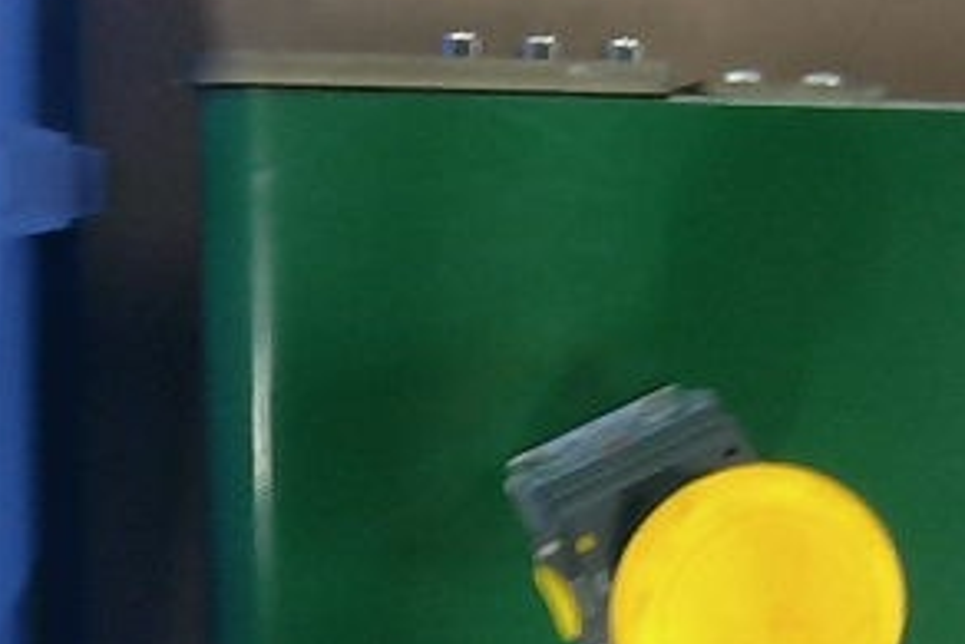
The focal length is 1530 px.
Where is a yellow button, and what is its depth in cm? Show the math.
Pixel: (761, 582)
Opposite edges: (613, 610), (903, 610)
Size in pixels = 903 - 613 = 290 px
Physical size ≈ 4.2 cm
Depth = focal length * physical size / size in pixels = 1530 * 4.2 / 290 = 22.2 cm
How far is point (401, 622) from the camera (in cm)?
26.6
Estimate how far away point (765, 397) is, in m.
0.27
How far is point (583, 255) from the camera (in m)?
0.27
